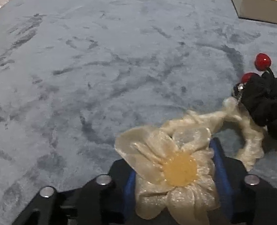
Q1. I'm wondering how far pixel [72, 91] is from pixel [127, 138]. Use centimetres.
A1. 8.1 centimetres

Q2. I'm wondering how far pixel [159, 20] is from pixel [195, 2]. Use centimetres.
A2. 7.4 centimetres

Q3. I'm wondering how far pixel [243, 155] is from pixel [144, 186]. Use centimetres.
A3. 6.3 centimetres

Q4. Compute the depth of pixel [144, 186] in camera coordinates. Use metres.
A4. 0.093 metres

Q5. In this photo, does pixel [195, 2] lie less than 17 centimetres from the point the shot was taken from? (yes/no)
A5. no

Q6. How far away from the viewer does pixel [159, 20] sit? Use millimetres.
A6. 209 millimetres

